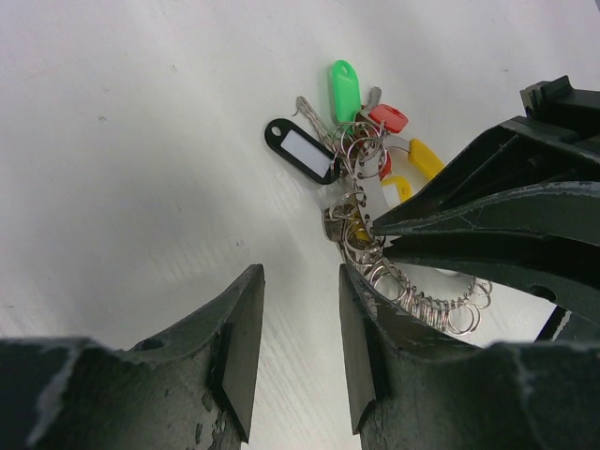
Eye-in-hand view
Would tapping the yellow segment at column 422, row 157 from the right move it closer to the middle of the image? Yes
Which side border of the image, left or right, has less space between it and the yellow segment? Right
